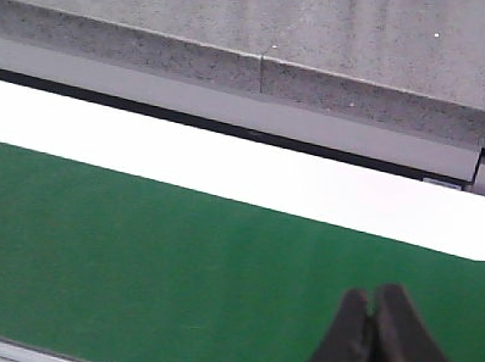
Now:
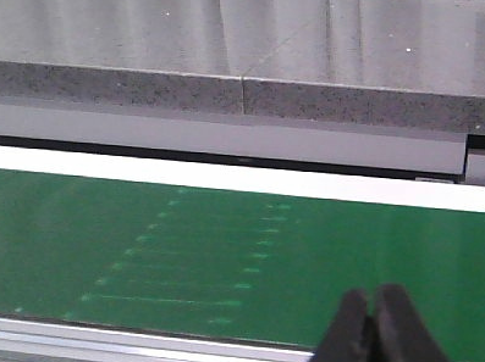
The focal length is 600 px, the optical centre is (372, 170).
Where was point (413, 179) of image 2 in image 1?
[421, 180]
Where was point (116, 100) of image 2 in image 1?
[130, 58]
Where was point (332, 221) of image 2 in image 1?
[336, 255]
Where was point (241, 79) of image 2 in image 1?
[260, 58]
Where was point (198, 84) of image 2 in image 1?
[216, 56]
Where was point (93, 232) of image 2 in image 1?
[97, 241]
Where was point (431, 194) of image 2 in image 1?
[437, 201]
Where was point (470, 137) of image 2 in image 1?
out of view
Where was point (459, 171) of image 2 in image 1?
[469, 178]
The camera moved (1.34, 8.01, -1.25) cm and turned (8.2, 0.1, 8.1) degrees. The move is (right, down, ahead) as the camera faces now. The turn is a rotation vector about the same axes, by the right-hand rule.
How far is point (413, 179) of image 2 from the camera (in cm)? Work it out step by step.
Same point in image 1: (421, 180)
Lens distortion: small
Without the rotation = (421, 180) rotated by (-8.2, -0.1, -8.1) degrees = (428, 259)
Shift in y = 259 - 179 = 80 px
Pixels from centre = 259 - 170 = 89 px
Depth = (focal length * move down - pixels from centre * move ahead) / shift = (600 * 8.01 - 89 * (-1.25)) / 80 = (4806 - (-111.25)) / 80 = 4917.25 / 80 = 61.5 cm
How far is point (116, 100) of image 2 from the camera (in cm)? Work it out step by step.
Same point in image 1: (130, 58)
Lens distortion: small
Without the rotation = (130, 58) rotated by (-8.2, -0.1, -8.1) degrees = (125, 179)
Shift in y = 179 - 100 = 79 px
Pixels from centre = 179 - 170 = 9 px
Depth = (focal length * move down - pixels from centre * move ahead) / shift = (600 * 8.01 - 9 * (-1.25)) / 79 = (4806 - (-11.25)) / 79 = 4817.25 / 79 = 61.0 cm
